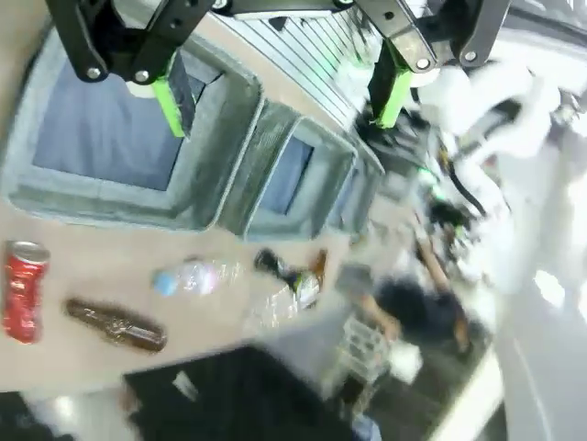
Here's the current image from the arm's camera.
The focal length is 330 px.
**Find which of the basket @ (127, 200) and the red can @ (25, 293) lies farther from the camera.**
the basket

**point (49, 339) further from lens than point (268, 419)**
no

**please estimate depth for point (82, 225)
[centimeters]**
36.4 centimeters

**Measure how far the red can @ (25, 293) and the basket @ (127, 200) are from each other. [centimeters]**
18.0 centimeters

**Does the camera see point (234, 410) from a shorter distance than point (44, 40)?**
no

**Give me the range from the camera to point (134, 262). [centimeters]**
45.6 centimeters

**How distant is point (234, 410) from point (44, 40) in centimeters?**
87.6 centimeters

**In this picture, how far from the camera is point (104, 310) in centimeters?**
40.6 centimeters

